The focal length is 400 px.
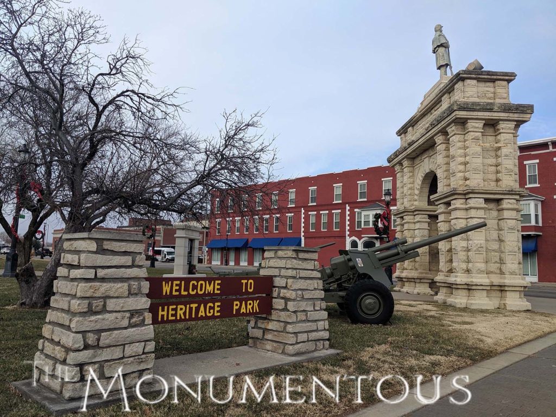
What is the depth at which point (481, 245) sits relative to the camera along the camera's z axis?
13375mm

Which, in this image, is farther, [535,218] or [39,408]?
[535,218]

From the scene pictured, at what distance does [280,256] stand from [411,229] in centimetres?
1331

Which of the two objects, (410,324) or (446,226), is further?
(446,226)

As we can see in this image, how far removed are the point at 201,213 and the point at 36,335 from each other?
4.89 metres

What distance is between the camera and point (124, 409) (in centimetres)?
369

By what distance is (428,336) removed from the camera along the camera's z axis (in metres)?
7.73

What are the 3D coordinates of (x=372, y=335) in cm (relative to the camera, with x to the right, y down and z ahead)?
(176, 239, 759)

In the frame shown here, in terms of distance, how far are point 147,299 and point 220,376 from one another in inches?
49.6

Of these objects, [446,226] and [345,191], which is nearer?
[446,226]

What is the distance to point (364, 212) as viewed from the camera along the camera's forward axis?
3906cm

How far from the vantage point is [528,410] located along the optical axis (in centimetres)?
415

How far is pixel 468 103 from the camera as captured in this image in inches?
540

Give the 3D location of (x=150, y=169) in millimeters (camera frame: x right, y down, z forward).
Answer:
(-2761, -842, 8781)

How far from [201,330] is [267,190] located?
4.14 meters

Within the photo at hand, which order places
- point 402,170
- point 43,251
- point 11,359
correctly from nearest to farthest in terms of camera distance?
1. point 11,359
2. point 402,170
3. point 43,251

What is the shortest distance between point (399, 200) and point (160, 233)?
60.0 m

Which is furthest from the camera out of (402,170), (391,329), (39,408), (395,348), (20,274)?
(402,170)

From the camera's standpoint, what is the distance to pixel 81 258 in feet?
13.0

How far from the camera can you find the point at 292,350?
226 inches

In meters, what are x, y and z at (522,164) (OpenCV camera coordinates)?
(19.60, -3.50, 32.44)

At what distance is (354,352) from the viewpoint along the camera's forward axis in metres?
6.30

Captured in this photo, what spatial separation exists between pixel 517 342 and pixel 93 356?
745cm
